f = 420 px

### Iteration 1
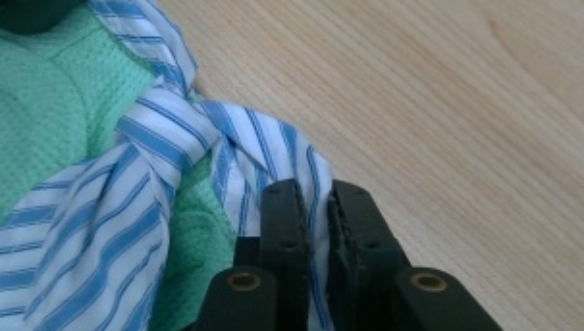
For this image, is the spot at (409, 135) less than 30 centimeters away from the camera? yes

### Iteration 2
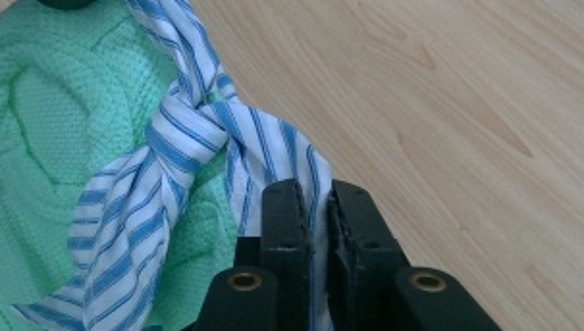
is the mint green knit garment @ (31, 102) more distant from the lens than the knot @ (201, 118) yes

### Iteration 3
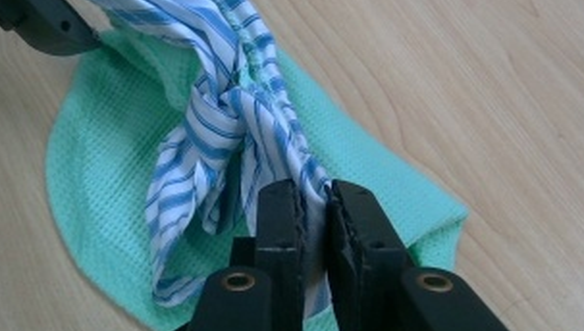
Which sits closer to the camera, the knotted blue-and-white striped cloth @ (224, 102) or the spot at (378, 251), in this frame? spot at (378, 251)
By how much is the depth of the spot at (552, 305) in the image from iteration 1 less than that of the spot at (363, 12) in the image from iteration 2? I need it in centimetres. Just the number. 13.9
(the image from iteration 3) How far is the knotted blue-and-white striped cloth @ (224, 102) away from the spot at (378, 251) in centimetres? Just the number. 5.6
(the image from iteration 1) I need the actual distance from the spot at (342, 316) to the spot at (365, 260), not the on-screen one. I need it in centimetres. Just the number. 1.4
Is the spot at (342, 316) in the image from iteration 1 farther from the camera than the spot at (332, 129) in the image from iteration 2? no
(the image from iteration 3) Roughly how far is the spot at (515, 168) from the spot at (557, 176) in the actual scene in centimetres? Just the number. 2.6
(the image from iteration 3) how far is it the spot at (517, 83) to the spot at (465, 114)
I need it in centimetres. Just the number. 4.9
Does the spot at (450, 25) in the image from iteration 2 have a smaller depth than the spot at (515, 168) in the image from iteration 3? no
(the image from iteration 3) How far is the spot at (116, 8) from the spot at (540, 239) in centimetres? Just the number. 20.9
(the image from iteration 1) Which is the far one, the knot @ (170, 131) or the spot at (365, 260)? knot @ (170, 131)
